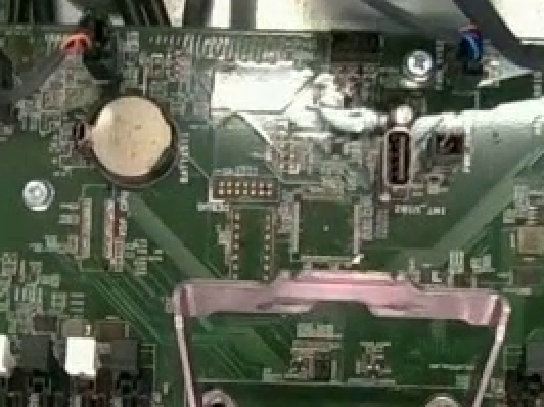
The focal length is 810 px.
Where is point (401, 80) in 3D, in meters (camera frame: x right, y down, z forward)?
(0.033, -0.031, 0.211)

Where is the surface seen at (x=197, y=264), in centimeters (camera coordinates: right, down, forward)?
(-1.8, 1.6, 20.4)

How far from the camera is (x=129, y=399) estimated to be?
19.5cm

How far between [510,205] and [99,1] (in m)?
0.124

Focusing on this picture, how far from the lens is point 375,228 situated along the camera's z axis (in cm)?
20.4

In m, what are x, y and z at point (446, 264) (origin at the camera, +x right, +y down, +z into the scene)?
(0.044, 0.015, 0.202)

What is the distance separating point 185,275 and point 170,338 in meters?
0.016

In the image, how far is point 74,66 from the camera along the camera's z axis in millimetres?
215

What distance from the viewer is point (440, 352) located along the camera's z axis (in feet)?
0.648

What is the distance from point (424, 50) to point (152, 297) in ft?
0.306

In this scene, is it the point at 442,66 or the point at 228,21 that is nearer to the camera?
the point at 442,66

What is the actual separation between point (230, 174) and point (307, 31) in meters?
0.042

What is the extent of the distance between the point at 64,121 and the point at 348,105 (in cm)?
7.2

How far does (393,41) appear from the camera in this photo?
213 mm

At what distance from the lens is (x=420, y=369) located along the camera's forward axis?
0.646 feet

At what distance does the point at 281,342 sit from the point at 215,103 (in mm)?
63

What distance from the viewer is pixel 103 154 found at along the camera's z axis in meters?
0.204

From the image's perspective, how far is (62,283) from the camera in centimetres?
20.4

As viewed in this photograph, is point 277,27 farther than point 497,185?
Yes

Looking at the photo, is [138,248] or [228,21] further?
[228,21]

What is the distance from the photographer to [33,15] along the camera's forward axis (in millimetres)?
233
